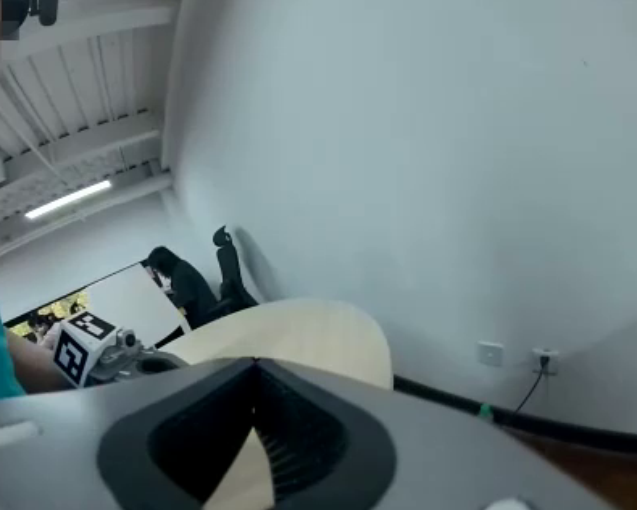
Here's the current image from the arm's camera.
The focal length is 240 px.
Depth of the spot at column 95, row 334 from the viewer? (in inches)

Approximately 8.9 inches.

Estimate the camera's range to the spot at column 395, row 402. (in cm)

That's 8.1 centimeters.

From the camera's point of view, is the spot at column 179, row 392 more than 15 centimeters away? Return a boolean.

false

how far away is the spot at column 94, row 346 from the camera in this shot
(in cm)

20.8 centimeters or so.

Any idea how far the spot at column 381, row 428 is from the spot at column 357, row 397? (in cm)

About 1.9 centimeters.

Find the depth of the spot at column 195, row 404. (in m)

0.067 meters, roughly.

